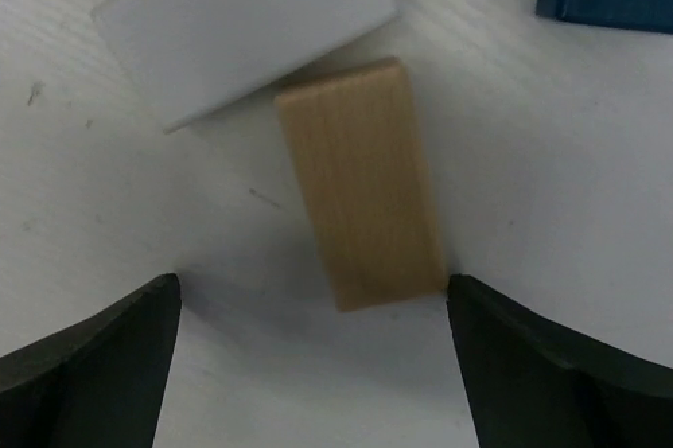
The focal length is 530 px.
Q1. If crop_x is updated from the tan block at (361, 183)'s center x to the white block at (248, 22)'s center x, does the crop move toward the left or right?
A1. left

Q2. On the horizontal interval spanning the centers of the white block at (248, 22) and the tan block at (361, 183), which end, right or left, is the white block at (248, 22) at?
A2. left

